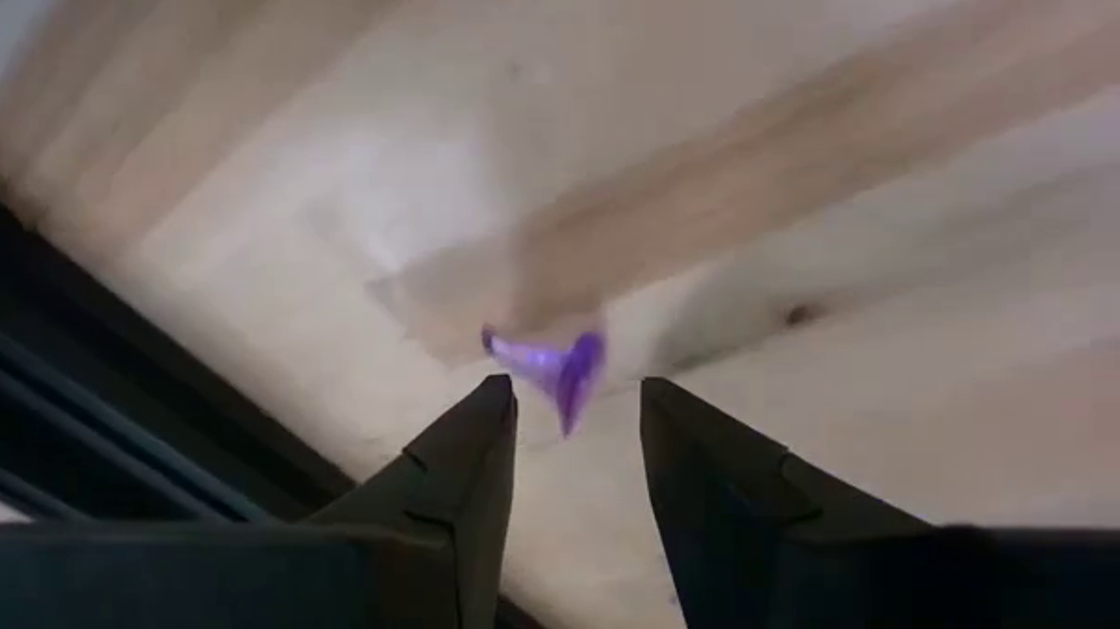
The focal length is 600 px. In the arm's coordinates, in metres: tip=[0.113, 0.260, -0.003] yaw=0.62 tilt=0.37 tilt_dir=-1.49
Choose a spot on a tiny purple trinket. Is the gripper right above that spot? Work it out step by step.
Tiny purple trinket: pixel (555, 366)
Where the gripper would land: (590, 384)
Error right in the picture ≈ -0.006 m
Error up in the picture ≈ 0.003 m
Picture right, in the arm's axes = (cos(yaw), sin(yaw)) = (cos(0.62), sin(0.62)) = (0.814, 0.581)
Picture up, in the arm's axes = (-sin(yaw), cos(yaw)) = (-0.581, 0.814)
Move = error right × picture right + error up × picture up = -0.006 × (0.814, 0.581) + 0.003 × (-0.581, 0.814) = (-0.007, -0.001) m
Goal = tip + move = (0.113, 0.260) + (-0.007, -0.001) = (0.106, 0.259) m
Distance to move = √((-0.007)² + (-0.001)²) = 0.007 m
Lined up (within 0.02 m)? 0.007 < 0.02, so yes
